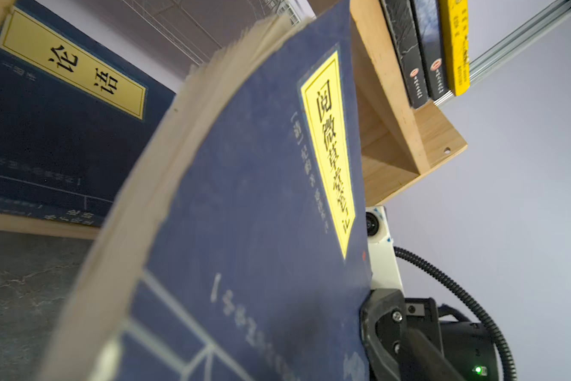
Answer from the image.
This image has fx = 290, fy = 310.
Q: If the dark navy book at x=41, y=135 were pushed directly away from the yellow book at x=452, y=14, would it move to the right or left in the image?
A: left
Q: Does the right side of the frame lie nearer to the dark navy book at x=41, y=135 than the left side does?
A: no
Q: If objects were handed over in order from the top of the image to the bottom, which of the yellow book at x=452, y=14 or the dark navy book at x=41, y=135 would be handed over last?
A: the dark navy book
